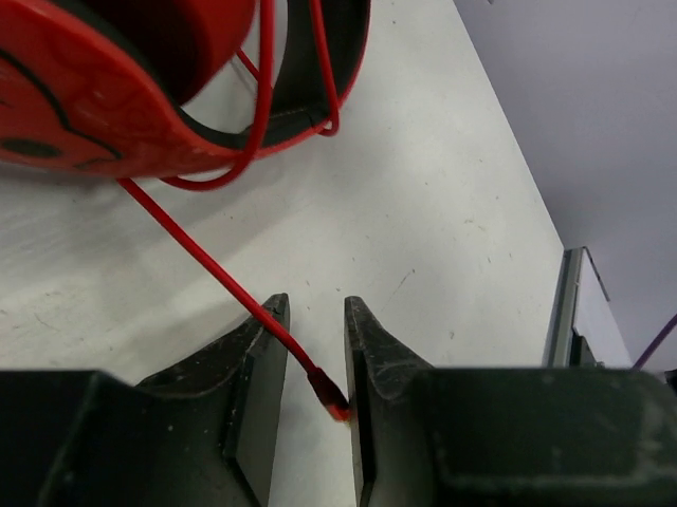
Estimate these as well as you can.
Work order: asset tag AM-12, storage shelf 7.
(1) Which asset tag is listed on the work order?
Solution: AM-12
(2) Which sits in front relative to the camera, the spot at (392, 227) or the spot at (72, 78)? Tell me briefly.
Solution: Going with the spot at (72, 78).
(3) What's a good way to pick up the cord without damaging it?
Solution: Grip it gently, without yanking.
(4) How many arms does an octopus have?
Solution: An octopus has eight arms.
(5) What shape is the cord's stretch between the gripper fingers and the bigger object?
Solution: Long, thin and nearly straight
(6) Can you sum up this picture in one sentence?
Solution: Two dark gripper fingers are positioned around the end of a thin red cord on a scuffed pale surface, with a curved red and black object lying nearby.
